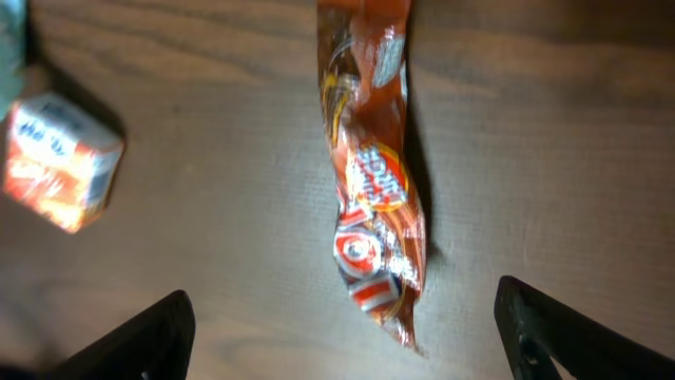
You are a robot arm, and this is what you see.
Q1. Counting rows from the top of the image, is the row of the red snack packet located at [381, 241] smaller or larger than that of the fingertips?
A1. The row number is smaller for the red snack packet located at [381, 241].

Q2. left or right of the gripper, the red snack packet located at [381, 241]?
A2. Right.

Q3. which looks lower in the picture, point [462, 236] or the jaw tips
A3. In the picture, the jaw tips appear lower than point [462, 236].

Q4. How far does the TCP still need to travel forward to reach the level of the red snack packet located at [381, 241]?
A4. That'd be 6.1 cm.

